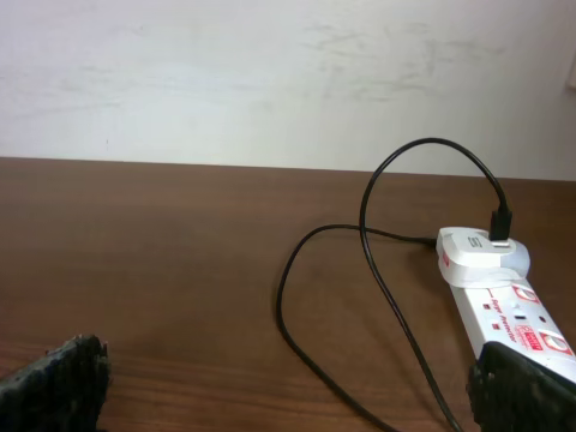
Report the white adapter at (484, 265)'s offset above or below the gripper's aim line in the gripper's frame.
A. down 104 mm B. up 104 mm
A
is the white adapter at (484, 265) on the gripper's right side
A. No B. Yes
B
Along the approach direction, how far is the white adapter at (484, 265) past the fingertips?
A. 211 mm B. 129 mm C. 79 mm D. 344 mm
A
